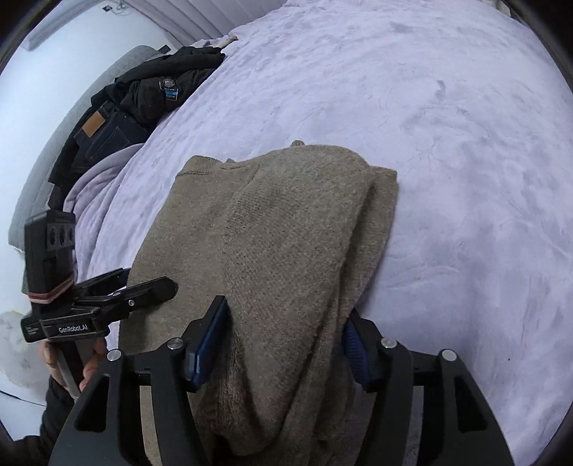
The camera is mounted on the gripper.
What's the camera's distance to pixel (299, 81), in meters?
0.234 m

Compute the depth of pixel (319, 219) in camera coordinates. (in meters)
0.101 m

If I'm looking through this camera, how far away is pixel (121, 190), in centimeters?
49.7 cm

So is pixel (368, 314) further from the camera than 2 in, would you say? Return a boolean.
true

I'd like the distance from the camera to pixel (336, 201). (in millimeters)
101 mm

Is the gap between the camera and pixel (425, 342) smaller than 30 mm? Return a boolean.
false

